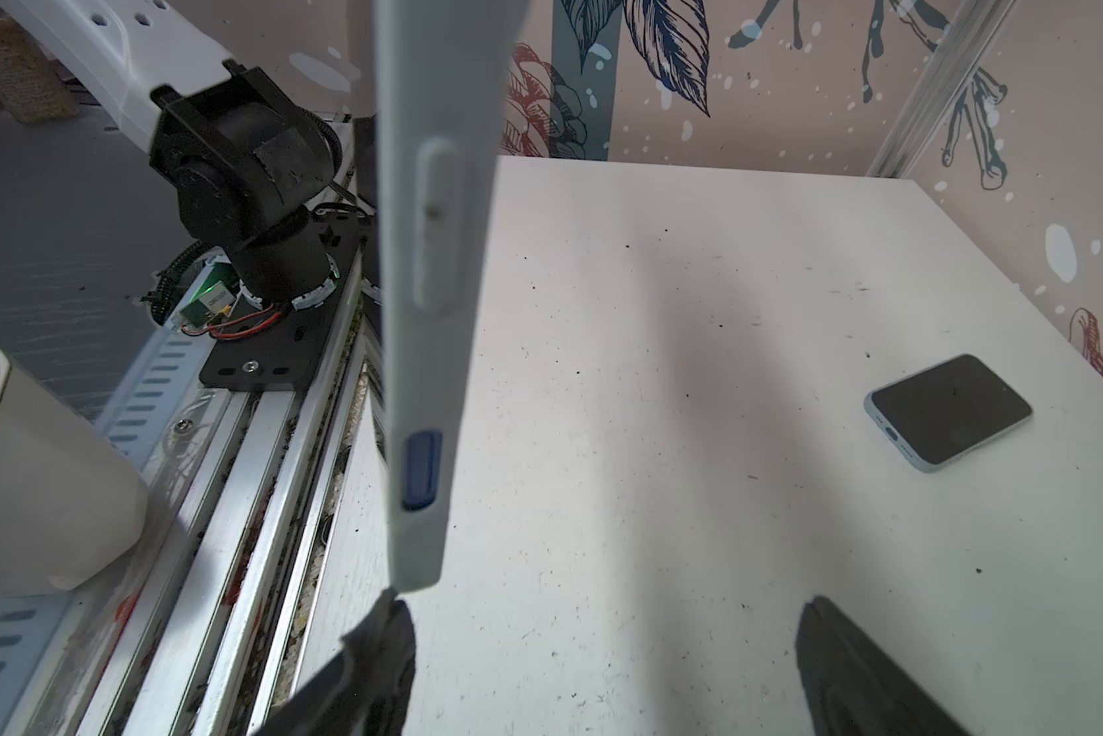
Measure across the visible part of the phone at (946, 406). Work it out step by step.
Actual size ≈ 7.4 cm
Edges: (927, 369), (969, 449)
Size in pixels = √((969 − 927)² + (449 − 369)²) = 90 px
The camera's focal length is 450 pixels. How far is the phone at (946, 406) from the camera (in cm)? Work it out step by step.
Depth = focal length × actual size ÷ size in pixels = 450 × 7.4 ÷ 90 = 37.0 cm
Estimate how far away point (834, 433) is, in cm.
36.8
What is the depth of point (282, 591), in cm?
25.9
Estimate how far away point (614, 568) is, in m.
0.28
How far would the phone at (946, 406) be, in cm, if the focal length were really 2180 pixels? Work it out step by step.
Depth = focal length × actual size ÷ size in pixels = 2180 × 7.4 ÷ 90 = 179.2 cm
